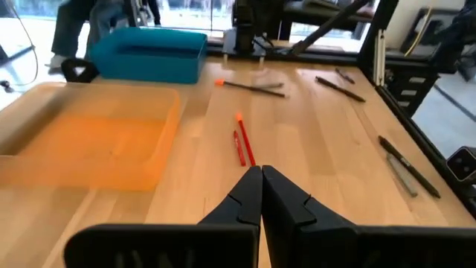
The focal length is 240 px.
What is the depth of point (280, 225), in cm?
7.2
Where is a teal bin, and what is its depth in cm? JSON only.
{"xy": [132, 48], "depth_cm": 70.9}
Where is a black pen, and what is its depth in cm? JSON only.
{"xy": [385, 144], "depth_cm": 45.6}
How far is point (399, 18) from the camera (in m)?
3.167
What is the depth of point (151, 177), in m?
0.344
